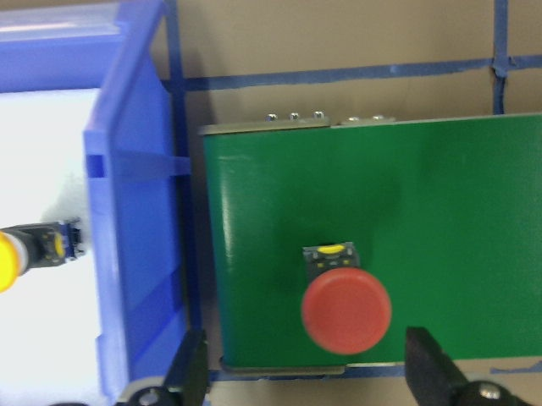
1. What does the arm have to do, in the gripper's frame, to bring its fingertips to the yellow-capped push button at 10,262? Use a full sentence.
Relative to the gripper's fingertips, the yellow-capped push button at 10,262 is positioned 169 mm to the left, 15 mm up and 74 mm forward.
